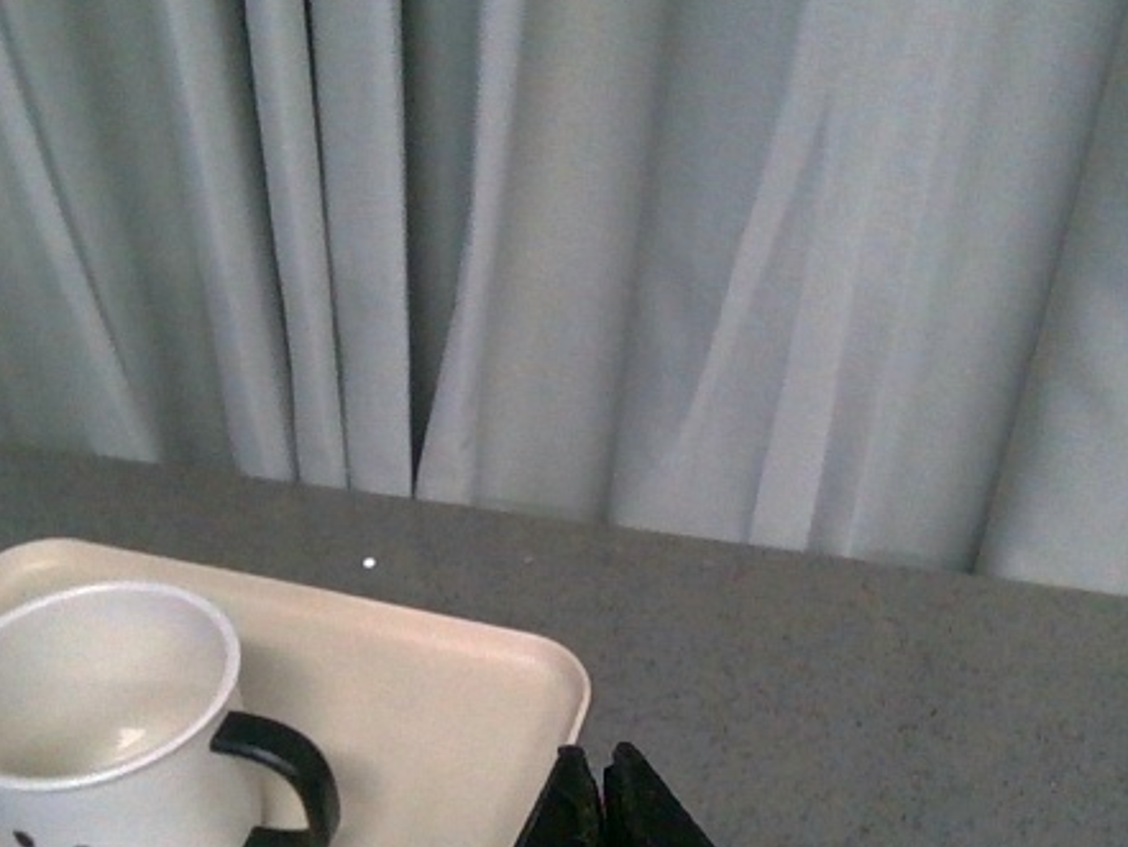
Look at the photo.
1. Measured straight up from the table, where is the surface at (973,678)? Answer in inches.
About 0.0 inches.
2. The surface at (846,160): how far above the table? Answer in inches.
About 8.1 inches.
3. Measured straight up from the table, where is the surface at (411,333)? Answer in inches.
About 4.1 inches.
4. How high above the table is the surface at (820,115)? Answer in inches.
About 8.8 inches.
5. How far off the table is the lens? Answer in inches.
About 11.8 inches.
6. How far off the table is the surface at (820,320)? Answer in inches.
About 5.4 inches.
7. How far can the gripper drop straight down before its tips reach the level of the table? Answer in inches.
About 8.9 inches.
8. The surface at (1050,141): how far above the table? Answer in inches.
About 8.3 inches.
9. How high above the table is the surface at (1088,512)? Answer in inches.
About 2.2 inches.
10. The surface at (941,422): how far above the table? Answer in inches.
About 3.1 inches.
